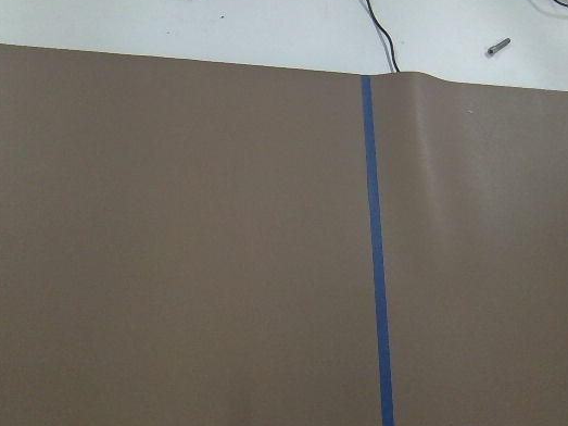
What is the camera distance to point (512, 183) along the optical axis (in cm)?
52.7

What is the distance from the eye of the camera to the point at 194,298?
43.8cm

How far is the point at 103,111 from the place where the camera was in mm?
500

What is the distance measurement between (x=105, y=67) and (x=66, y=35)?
18.5 cm

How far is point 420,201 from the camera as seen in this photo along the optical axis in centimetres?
50.5

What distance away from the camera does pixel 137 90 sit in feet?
1.686

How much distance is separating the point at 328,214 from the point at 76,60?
30.3cm

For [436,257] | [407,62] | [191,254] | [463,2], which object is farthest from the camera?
[463,2]

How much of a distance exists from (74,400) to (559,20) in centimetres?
82.9

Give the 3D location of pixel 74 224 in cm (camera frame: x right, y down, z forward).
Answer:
(-18.9, 1.0, 45.0)

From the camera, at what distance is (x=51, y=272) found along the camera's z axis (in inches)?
16.96

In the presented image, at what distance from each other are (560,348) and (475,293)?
0.294 feet

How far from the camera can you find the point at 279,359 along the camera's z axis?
1.400 feet

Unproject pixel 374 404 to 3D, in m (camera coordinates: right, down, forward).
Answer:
(0.076, 0.161, 0.422)

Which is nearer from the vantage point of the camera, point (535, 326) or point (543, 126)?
point (535, 326)

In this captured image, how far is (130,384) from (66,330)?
7.0cm

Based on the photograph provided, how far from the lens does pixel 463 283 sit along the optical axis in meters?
0.477

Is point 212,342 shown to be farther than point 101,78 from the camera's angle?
No

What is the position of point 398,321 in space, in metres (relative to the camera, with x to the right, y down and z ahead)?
(0.102, 0.097, 0.453)

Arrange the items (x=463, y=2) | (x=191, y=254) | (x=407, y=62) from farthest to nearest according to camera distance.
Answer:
1. (x=463, y=2)
2. (x=407, y=62)
3. (x=191, y=254)

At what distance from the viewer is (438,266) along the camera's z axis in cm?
48.0

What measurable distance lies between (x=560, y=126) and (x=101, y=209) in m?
0.491

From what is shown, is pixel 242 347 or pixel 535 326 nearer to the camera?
pixel 242 347
